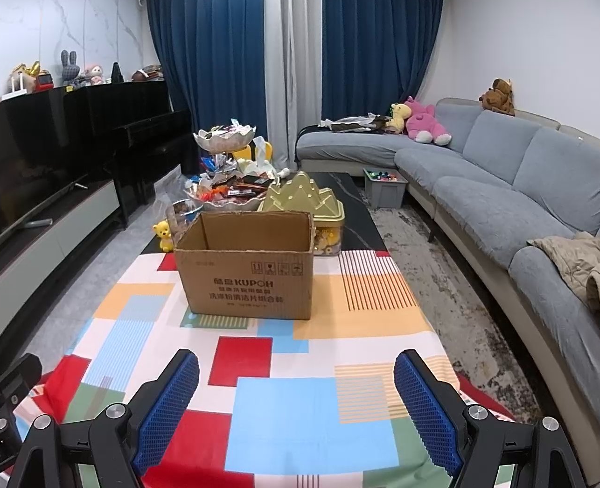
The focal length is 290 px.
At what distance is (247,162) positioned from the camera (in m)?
1.184

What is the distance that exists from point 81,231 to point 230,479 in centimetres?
165.3

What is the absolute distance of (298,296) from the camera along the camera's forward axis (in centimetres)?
48.4

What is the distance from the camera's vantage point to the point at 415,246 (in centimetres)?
152.6

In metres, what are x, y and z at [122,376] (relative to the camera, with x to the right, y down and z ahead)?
(-0.307, 0.219, 0.386)

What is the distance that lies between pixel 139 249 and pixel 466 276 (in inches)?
73.62

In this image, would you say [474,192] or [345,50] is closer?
[474,192]

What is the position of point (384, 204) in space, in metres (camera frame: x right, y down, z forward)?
(0.591, -0.282, 1.960)

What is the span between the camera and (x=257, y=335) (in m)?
0.484

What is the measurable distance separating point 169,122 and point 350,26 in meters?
1.957

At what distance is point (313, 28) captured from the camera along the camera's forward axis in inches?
89.08

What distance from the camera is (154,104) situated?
2.378 metres

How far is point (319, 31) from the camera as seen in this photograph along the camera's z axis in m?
2.279

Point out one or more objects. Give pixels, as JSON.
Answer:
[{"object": "golden tin", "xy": [309, 204]}]

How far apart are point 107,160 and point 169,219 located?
1542 mm

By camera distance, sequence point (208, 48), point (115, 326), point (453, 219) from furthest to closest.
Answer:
point (208, 48)
point (453, 219)
point (115, 326)

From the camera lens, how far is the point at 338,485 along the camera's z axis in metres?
0.255

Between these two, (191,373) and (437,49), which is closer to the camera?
(191,373)
